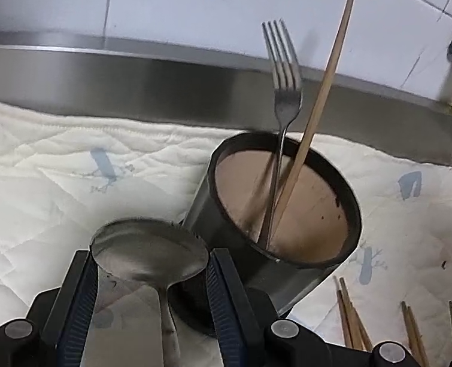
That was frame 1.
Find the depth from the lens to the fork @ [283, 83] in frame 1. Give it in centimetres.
Around 25.5cm
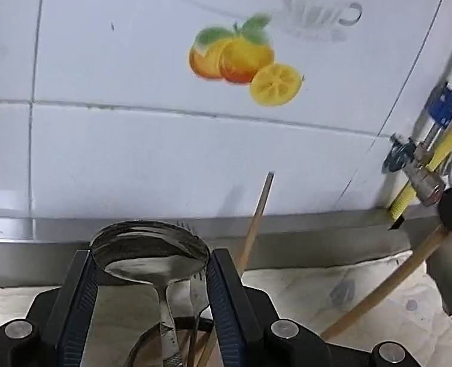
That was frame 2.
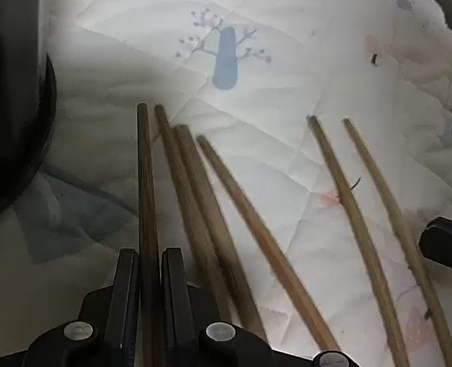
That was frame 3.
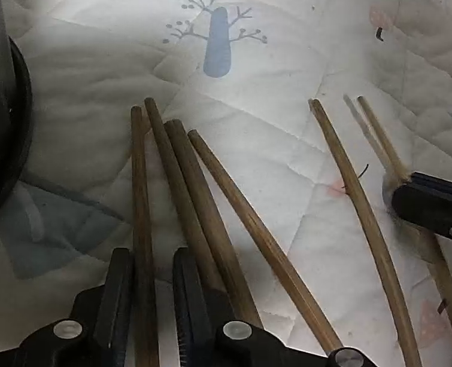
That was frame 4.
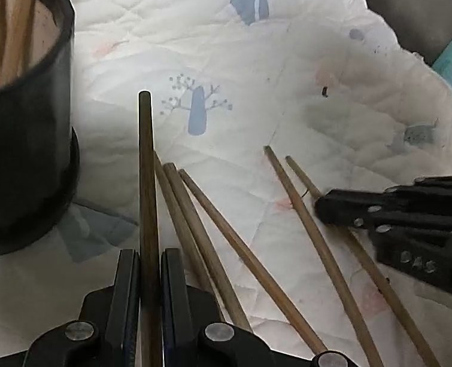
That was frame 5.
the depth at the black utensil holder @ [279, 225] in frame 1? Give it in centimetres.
Around 28.5cm
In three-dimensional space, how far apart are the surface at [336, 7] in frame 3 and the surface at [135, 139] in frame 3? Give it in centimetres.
Around 20.6cm
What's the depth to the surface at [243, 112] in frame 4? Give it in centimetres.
Around 16.5cm
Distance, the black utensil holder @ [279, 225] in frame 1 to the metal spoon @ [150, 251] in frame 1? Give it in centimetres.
Around 17.1cm
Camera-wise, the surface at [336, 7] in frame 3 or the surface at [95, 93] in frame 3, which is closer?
The surface at [95, 93] in frame 3
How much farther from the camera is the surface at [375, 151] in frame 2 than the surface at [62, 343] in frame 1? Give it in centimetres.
31.8cm
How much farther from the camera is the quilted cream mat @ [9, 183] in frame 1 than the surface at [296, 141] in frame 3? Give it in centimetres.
8.6cm
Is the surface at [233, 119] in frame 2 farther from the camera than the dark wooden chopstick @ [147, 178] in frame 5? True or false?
True
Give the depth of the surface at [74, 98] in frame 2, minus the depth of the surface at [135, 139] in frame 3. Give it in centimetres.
7.2cm
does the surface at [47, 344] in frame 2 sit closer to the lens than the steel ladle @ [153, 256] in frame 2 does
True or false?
True
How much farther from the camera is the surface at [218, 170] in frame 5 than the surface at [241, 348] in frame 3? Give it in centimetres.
16.9cm
